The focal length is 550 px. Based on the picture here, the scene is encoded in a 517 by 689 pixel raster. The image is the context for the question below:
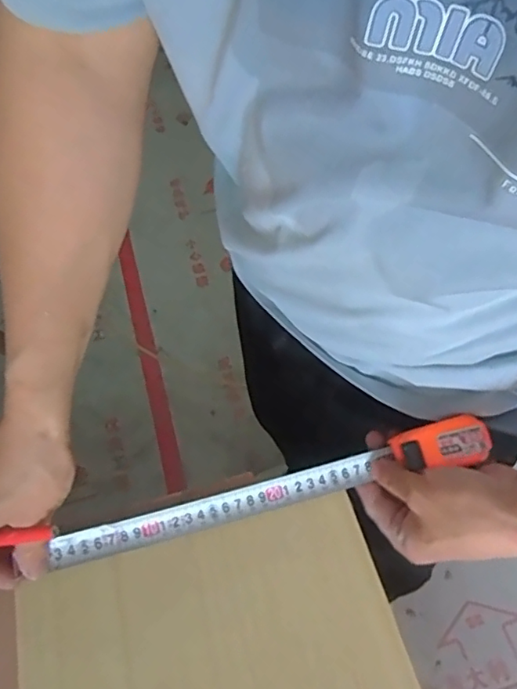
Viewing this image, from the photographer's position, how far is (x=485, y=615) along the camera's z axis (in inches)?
42.71

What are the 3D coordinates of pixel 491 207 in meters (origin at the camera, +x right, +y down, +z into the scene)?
(0.094, -0.056, 0.223)

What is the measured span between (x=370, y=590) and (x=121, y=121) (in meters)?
0.370

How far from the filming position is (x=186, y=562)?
1.368 feet

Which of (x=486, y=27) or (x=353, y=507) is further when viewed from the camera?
(x=353, y=507)

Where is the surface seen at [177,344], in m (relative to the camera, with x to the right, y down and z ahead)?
(-0.207, 0.001, 1.405)

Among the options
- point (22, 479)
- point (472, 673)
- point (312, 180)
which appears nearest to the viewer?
point (312, 180)

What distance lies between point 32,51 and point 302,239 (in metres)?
0.181

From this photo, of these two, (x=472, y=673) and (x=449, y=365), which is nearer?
(x=449, y=365)

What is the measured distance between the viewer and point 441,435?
406mm

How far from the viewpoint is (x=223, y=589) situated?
411 millimetres

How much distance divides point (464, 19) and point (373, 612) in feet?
1.238

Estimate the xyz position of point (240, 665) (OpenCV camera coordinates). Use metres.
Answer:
(-0.013, 0.227, 0.388)

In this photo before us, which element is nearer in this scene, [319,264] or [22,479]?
[319,264]

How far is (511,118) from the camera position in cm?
20.1

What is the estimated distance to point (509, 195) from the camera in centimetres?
21.5

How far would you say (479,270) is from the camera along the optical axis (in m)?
0.278

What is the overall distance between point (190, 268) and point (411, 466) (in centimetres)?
120.5

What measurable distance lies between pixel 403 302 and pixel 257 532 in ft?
0.728

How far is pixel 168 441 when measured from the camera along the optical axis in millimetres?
1282

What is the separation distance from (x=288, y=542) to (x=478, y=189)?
306 millimetres

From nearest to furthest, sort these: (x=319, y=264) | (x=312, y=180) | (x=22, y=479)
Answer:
(x=312, y=180) → (x=319, y=264) → (x=22, y=479)

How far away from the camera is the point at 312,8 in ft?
0.691
